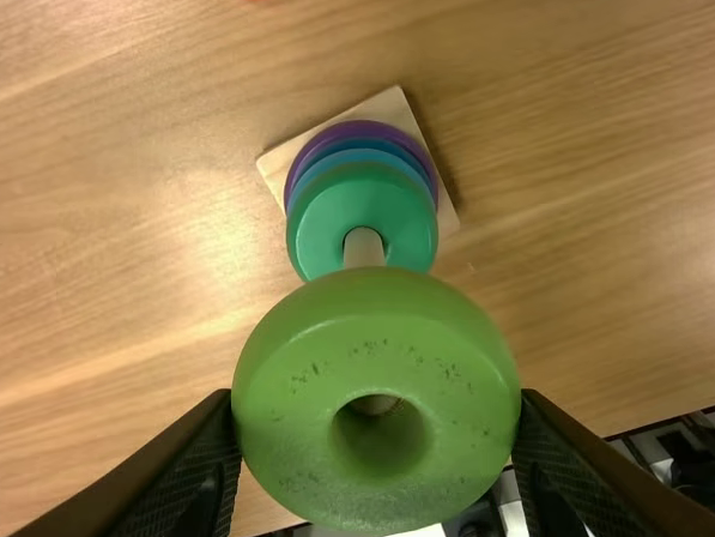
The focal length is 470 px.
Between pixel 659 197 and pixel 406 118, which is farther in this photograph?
pixel 659 197

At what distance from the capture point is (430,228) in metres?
0.177

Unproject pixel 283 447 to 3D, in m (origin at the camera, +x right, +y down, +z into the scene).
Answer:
(-0.014, 0.034, 0.089)

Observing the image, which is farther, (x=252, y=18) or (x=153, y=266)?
(x=153, y=266)

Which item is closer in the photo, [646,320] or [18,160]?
[18,160]

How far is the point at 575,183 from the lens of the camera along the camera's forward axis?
0.877 feet

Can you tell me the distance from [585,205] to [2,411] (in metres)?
0.401

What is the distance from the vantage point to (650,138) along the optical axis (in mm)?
258

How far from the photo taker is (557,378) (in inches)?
12.51

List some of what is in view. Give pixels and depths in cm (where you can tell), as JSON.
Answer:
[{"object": "purple ring", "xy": [343, 132]}, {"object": "peg", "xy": [363, 248], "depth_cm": 15.8}, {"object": "dark green ring", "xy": [319, 227]}]

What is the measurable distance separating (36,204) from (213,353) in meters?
0.134

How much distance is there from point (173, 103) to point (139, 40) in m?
0.033

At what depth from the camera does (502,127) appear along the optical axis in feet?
0.837

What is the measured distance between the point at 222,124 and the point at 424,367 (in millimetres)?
213

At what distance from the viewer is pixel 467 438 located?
0.088 meters

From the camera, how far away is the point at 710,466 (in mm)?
337

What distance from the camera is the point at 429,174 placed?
224 mm

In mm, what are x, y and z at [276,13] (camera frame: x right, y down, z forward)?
(-41, -128, 233)
